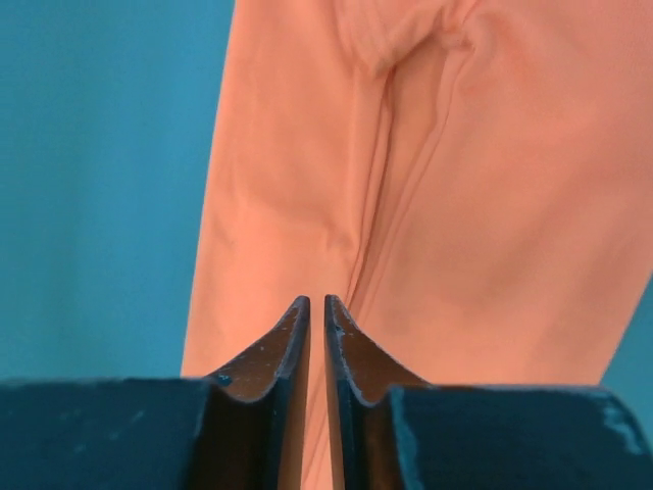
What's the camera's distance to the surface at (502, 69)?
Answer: about 17.3 cm
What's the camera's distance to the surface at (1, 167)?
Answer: about 30.2 cm
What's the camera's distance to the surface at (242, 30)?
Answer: about 21.2 cm
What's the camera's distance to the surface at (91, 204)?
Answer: about 27.7 cm
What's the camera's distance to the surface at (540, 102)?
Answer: about 17.1 cm
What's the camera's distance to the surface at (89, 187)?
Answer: about 27.5 cm
